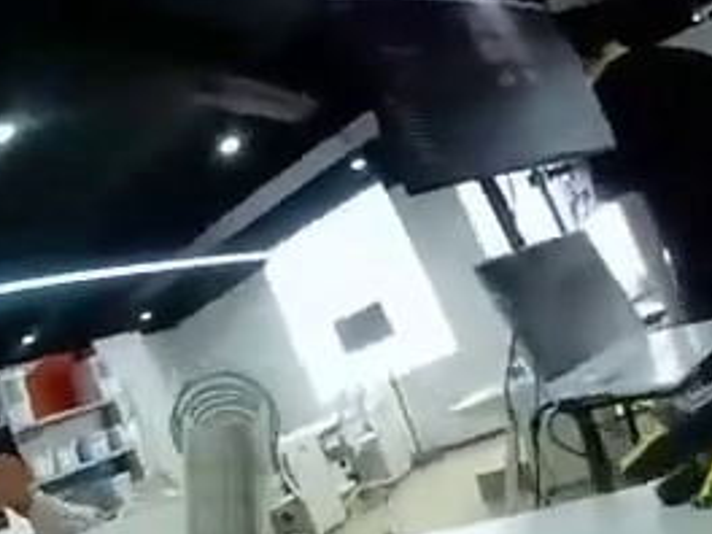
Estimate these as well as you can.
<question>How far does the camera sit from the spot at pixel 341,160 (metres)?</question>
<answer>4.839 m.</answer>
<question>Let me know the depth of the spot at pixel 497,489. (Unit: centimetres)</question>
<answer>319.8 cm.</answer>
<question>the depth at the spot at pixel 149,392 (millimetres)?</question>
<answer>5560 mm.</answer>
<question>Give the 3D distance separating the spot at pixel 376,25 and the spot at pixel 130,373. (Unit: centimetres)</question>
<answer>543.5 cm.</answer>
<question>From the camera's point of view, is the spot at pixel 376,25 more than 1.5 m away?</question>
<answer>No.</answer>
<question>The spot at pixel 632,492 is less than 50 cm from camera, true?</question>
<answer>No.</answer>
